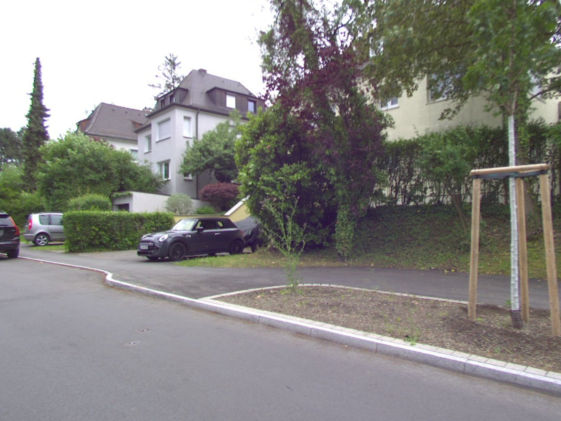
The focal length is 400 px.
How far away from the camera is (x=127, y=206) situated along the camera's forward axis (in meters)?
24.0

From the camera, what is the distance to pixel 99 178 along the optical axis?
78.4 feet

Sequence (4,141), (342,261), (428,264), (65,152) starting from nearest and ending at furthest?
(428,264) → (342,261) → (65,152) → (4,141)

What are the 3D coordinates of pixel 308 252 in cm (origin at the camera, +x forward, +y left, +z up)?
(1254, -86, -126)

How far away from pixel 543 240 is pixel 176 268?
8972mm

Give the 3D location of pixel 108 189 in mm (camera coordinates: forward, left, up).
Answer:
(24349, 10331, 1242)

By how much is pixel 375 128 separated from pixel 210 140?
712 inches

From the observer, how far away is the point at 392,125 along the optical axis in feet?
40.1

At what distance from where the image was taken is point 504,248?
30.9 feet

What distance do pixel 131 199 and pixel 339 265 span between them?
617 inches

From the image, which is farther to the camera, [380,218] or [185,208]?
[185,208]

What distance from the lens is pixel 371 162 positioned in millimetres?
10387

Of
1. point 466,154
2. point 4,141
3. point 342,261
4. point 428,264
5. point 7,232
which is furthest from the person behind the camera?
point 4,141

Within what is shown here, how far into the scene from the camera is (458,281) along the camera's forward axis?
7758 millimetres

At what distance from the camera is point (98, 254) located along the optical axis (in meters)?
16.3

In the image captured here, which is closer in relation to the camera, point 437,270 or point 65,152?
point 437,270

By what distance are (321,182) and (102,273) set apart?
7.70 m

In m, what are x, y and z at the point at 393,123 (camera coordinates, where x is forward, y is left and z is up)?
(12.24, -3.41, 2.56)

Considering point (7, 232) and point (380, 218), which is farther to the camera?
point (7, 232)

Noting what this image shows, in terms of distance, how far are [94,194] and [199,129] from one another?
28.0 feet

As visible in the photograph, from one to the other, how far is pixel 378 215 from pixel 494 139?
3999 millimetres

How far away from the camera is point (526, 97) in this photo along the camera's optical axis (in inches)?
188

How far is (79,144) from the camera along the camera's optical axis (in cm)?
2369
